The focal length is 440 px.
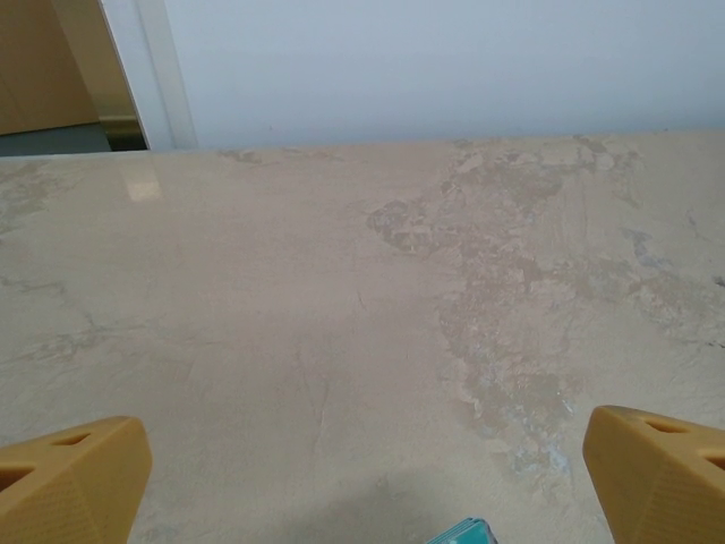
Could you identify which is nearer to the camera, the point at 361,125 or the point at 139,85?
the point at 139,85

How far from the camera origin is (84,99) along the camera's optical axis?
1851 mm

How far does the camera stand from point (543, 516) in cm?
28.2

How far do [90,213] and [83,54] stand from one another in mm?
204

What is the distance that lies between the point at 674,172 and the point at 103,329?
0.66 metres

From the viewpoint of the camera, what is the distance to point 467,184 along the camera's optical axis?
1.682 ft

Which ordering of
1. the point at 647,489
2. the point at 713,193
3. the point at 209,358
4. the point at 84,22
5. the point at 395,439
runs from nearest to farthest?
the point at 647,489, the point at 395,439, the point at 209,358, the point at 84,22, the point at 713,193

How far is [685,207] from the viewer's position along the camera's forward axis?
1.661ft

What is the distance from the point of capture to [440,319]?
1.253 ft

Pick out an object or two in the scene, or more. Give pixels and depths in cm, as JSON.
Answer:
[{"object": "table", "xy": [340, 317], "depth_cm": 37.7}]

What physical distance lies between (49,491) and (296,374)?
276 mm

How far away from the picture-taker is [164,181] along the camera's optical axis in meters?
0.49

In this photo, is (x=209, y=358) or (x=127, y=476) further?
(x=209, y=358)

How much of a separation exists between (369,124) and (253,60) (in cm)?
17.2

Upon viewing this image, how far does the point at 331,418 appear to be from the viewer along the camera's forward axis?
317mm

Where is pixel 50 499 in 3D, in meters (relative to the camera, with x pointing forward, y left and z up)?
(0.068, 0.048, -0.036)

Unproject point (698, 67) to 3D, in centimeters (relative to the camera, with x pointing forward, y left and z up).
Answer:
(62.1, -48.3, 28.6)

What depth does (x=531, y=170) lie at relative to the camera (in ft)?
1.76
